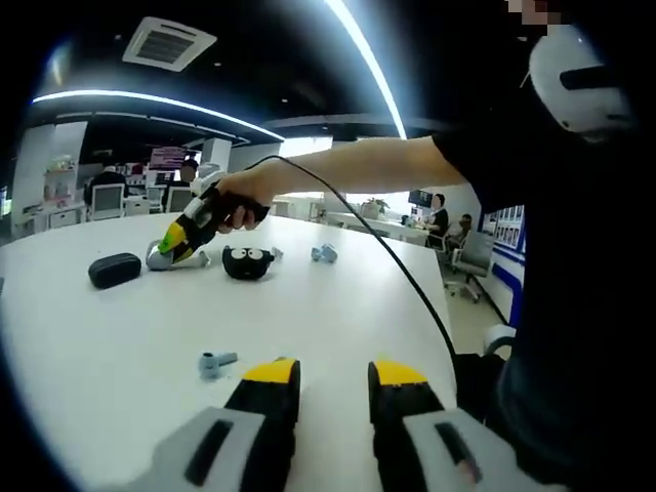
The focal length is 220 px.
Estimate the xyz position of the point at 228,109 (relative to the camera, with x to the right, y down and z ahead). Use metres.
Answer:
(-2.198, -3.130, 3.307)

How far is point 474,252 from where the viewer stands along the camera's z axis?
259.0 cm

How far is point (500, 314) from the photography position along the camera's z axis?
191.8 cm

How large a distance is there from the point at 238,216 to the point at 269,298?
0.162 meters

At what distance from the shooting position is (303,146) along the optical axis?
5.191 meters

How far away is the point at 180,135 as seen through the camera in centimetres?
433.5

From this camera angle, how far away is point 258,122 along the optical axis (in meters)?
4.234

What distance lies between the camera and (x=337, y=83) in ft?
8.329

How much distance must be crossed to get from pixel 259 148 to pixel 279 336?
683.0cm

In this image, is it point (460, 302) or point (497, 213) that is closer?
point (460, 302)

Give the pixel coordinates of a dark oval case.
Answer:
(114, 270)

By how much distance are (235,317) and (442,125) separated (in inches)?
169.02

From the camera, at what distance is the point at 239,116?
3733mm

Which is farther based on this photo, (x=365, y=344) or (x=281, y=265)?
(x=281, y=265)

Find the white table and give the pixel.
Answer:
[123, 339]

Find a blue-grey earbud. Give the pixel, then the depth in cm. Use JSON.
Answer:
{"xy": [215, 362], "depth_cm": 11.6}

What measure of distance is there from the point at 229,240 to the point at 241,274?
0.250 metres

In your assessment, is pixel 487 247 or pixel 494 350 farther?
pixel 487 247

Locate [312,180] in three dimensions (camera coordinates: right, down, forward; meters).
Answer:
(-0.034, -0.125, 0.330)

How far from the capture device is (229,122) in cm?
416.5
